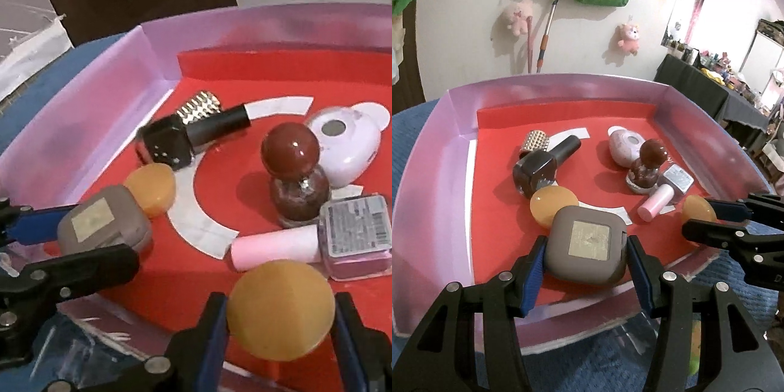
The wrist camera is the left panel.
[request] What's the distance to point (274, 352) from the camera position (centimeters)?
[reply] 10.0
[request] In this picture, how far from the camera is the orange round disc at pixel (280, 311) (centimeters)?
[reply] 10.5
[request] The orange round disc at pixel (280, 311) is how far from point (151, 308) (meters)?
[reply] 0.088
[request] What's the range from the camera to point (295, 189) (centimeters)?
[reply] 15.4
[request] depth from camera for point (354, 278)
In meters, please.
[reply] 0.134
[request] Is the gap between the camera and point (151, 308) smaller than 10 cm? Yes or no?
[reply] No.
